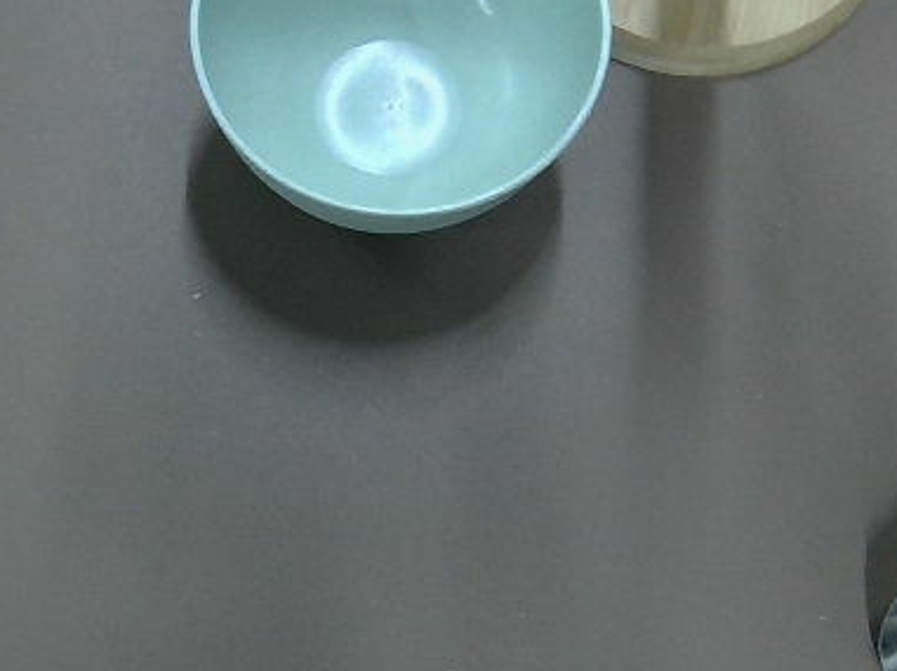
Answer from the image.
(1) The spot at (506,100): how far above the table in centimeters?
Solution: 2.0 cm.
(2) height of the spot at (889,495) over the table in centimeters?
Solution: 0.0 cm.
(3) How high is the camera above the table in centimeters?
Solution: 36.9 cm.
